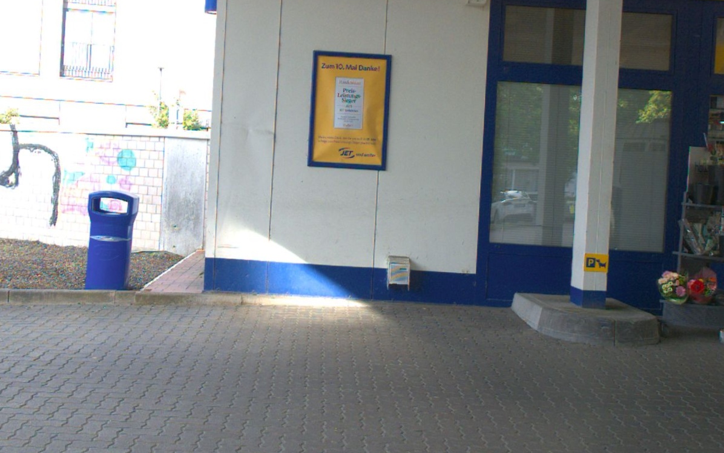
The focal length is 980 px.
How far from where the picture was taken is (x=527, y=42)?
9375 mm

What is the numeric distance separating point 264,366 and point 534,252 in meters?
3.52

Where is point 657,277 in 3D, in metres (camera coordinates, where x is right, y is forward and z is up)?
(2.81, 9.49, -0.45)

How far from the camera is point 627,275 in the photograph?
9449mm

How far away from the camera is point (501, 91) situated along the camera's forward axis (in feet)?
30.6

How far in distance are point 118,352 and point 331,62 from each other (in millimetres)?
3434

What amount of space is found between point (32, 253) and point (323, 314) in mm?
6298

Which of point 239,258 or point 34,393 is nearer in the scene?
point 34,393

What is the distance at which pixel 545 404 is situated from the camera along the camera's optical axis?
250 inches

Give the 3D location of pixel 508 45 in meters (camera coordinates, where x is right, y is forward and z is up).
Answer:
(1.38, 9.31, 1.64)

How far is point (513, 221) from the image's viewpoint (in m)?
9.46

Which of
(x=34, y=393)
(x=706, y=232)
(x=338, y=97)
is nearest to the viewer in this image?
(x=34, y=393)

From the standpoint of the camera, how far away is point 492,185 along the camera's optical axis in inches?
368

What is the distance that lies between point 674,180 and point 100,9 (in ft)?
109

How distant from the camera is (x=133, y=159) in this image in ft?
47.0

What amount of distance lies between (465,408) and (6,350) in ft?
11.2

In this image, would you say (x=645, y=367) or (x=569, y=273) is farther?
(x=569, y=273)

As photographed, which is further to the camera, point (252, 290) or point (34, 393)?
point (252, 290)

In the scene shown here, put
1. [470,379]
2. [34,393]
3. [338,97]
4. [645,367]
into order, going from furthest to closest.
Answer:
[338,97]
[645,367]
[470,379]
[34,393]

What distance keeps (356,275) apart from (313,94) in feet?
5.52

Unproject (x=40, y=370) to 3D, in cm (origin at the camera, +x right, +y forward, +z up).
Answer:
(-221, 664, -95)

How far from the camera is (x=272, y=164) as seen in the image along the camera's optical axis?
9215 mm

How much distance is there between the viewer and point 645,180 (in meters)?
9.51
